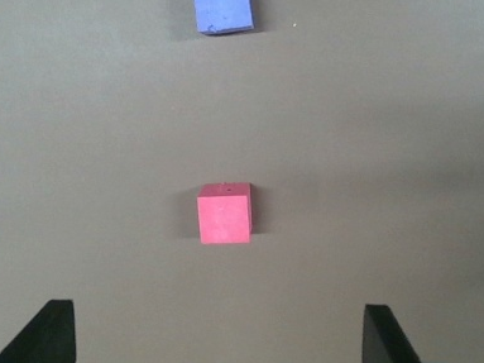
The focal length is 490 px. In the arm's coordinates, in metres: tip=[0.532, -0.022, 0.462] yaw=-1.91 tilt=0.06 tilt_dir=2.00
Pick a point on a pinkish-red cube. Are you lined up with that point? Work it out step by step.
Pinkish-red cube: pixel (223, 214)
Spot straight below the gripper: (258, 148)
Error right in the image ≈ -0.042 m
Error up in the image ≈ -0.072 m
Image right, in the arm's axes = (cos(yaw), sin(yaw)) = (cos(-1.91), sin(-1.91)) = (-0.333, -0.943)
Image up, in the arm's axes = (-sin(yaw), cos(yaw)) = (0.943, -0.333)
Move = error right · image right + error up · image up = -0.042 · (-0.333, -0.943) + (-0.072) · (0.943, -0.333) = (-0.054, 0.064) m
Goal = tip + move = (0.532, -0.022) + (-0.054, 0.064) = (0.478, 0.042) m
Length of the move = √((-0.054)² + 0.064²) = 0.084 m
Lined up (within 0.02 m)? 0.084 ≥ 0.02, so no
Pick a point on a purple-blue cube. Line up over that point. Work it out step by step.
Purple-blue cube: pixel (221, 4)
Spot straight below the gripper: (258, 148)
Error right in the image ≈ -0.036 m
Error up in the image ≈ 0.170 m
Image right, in the arm's axes = (cos(yaw), sin(yaw)) = (cos(-1.91), sin(-1.91)) = (-0.333, -0.943)
Image up, in the arm's axes = (-sin(yaw), cos(yaw)) = (0.943, -0.333)
Move = error right · image right + error up · image up = -0.036 · (-0.333, -0.943) + 0.170 · (0.943, -0.333) = (0.172, -0.023) m
Goal = tip + move = (0.532, -0.022) + (0.172, -0.023) = (0.704, -0.045) m
Length of the move = √(0.172² + (-0.023)²) = 0.174 m
Lined up before the move (within 0.02 m)? 0.174 ≥ 0.02, so no
